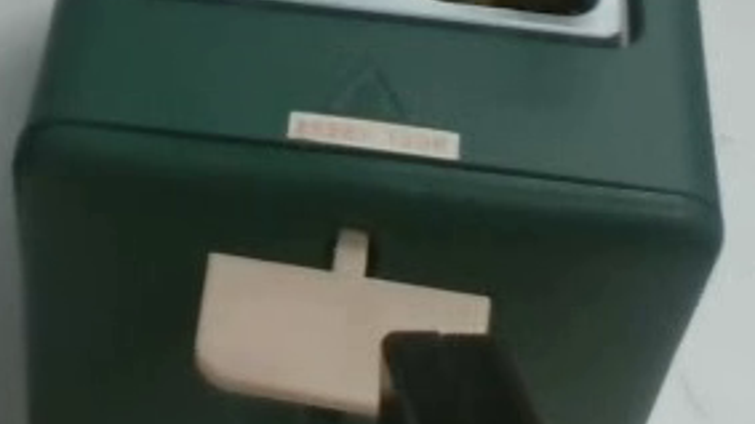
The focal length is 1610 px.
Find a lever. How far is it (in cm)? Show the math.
Pixel: (337, 324)
Edges: (328, 408), (359, 232)
Apparent span = sqrt((359 - 328)^2 + (408 - 232)^2) = 179 px
Actual span ≈ 3.2 cm
Distance = focal length * actual span / apparent span = 1610 * 3.2 / 179 = 28.8 cm
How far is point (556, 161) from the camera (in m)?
0.28
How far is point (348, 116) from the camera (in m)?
0.29
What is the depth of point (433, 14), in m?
0.30
